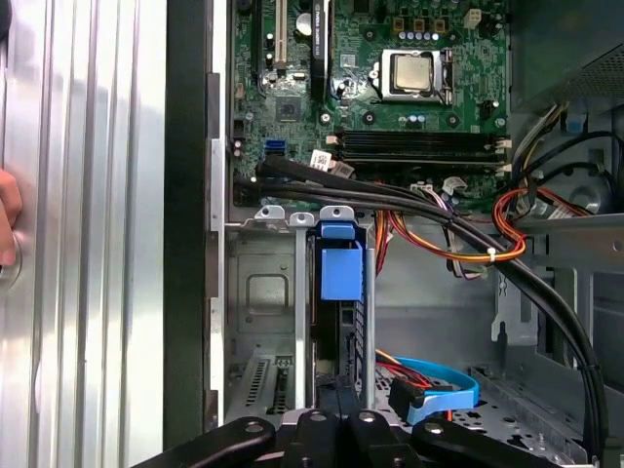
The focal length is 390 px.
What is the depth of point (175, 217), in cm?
17.7
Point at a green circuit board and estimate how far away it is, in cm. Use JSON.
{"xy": [363, 34], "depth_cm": 34.0}
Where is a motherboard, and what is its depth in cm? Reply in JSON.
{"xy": [373, 90], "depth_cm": 34.0}
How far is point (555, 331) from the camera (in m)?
0.341
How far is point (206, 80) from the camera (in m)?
0.181
